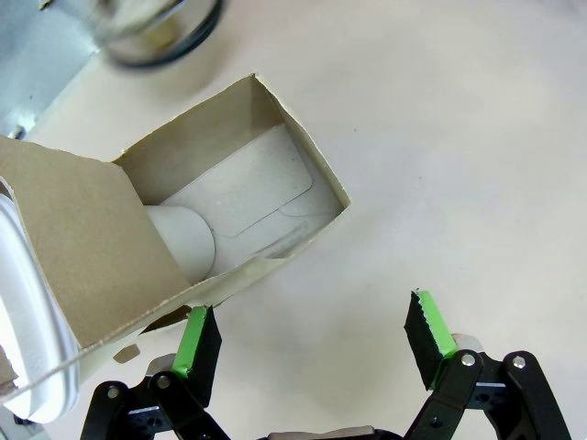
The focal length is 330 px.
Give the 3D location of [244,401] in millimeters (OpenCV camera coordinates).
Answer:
(-40, 144, 244)

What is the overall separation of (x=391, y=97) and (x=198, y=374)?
230 millimetres

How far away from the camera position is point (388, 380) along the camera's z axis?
0.229 meters

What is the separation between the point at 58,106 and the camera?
0.950 feet

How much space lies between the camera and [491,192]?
224 millimetres

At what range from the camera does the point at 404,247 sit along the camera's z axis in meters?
0.233

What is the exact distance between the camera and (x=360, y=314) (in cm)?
23.5

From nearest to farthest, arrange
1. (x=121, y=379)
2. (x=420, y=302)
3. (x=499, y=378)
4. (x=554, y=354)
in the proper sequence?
(x=499, y=378), (x=420, y=302), (x=554, y=354), (x=121, y=379)

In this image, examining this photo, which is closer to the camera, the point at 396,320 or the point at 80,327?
the point at 80,327

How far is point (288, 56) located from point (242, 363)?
25.2cm

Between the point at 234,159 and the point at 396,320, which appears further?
the point at 234,159

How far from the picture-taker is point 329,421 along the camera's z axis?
23.3cm

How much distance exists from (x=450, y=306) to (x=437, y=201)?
0.080m

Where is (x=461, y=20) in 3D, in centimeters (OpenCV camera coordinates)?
(15.1, -18.4, 23.2)

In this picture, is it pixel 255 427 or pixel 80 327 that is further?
pixel 255 427

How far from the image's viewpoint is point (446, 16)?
0.234m

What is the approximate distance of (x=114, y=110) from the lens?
27.6cm

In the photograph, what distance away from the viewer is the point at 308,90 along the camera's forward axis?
9.79 inches

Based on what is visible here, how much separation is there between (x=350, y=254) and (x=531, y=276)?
15.2cm

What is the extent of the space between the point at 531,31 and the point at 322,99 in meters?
0.227

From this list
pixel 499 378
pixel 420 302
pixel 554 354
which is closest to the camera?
pixel 499 378

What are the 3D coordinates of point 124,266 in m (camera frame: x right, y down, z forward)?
(-0.068, 0.017, 0.122)

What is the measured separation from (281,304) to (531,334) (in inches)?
8.22
